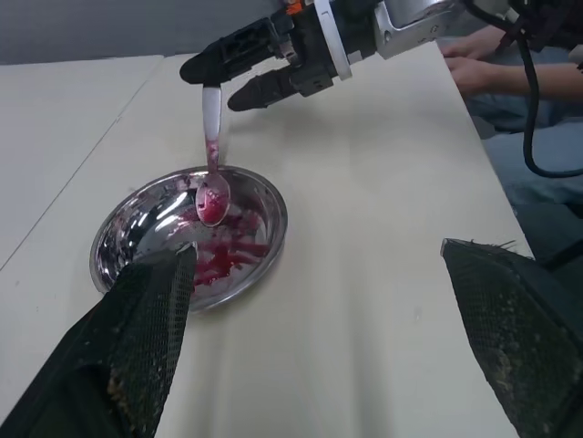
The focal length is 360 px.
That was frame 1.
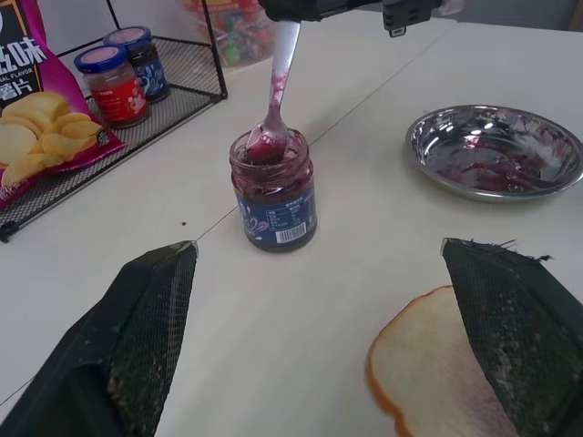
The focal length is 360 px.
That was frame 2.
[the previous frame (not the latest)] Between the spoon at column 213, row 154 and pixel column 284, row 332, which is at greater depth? the spoon at column 213, row 154
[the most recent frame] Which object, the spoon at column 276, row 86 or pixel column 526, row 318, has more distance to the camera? the spoon at column 276, row 86
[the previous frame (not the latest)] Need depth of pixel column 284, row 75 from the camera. 0.305 metres
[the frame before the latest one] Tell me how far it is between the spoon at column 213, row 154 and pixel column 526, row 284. 0.266 metres
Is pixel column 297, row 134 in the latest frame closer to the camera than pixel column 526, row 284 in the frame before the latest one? nope
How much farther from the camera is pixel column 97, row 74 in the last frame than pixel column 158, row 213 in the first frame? 0.104 metres
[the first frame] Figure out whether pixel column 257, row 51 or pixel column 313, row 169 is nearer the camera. pixel column 257, row 51
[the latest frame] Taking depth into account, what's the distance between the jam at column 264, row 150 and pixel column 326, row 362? 0.134 metres
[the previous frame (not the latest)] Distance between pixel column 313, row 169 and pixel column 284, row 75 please 0.083 metres
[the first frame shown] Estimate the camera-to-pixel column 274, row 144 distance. 0.352 metres
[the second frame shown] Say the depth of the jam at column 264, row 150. 0.231 metres
